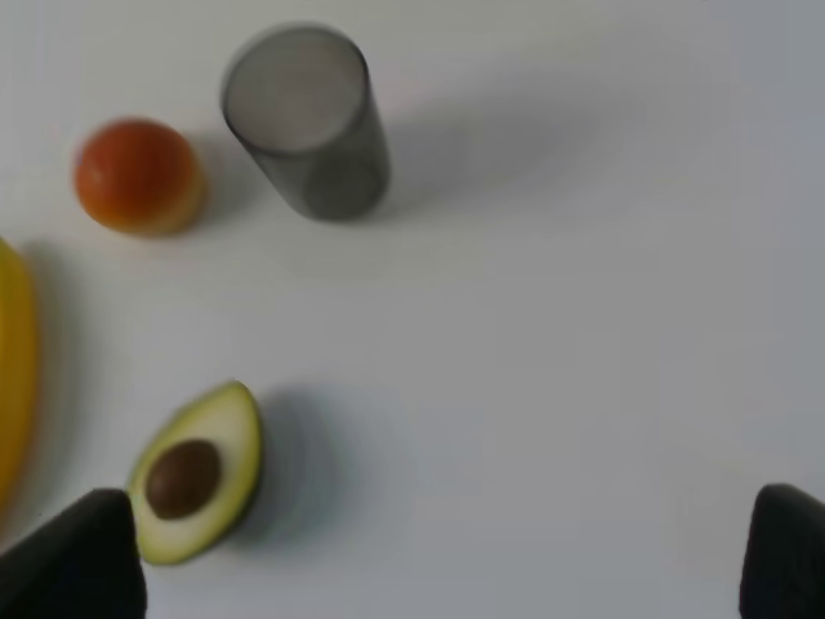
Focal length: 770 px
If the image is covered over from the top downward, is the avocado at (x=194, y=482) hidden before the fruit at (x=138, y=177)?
No
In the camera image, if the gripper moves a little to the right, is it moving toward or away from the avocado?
Away from
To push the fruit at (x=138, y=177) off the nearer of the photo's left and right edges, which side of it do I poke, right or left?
Right
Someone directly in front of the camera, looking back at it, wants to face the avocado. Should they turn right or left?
Right
